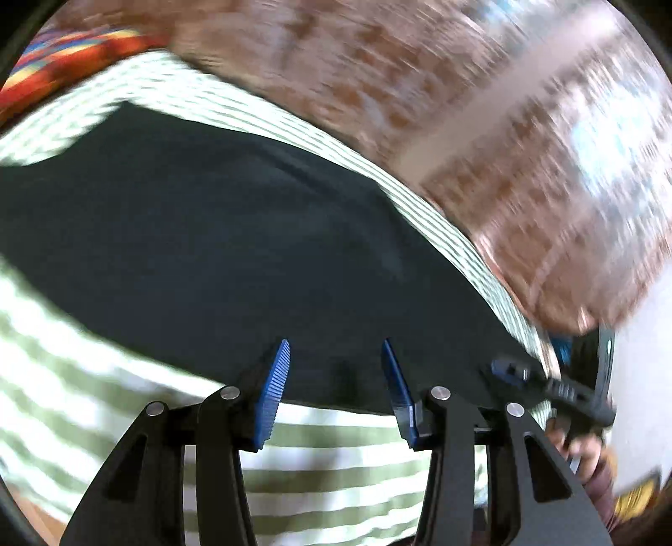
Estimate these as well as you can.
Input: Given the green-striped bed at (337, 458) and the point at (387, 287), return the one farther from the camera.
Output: point at (387, 287)
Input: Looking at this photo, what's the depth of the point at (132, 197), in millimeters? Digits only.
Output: 126
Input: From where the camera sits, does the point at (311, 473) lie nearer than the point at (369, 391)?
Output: yes
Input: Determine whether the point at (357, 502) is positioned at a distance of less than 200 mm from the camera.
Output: yes
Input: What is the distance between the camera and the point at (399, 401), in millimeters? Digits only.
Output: 85
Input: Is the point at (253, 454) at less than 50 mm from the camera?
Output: no
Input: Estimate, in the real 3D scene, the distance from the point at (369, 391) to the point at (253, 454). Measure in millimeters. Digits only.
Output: 86
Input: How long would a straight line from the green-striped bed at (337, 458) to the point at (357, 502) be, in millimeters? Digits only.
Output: 34
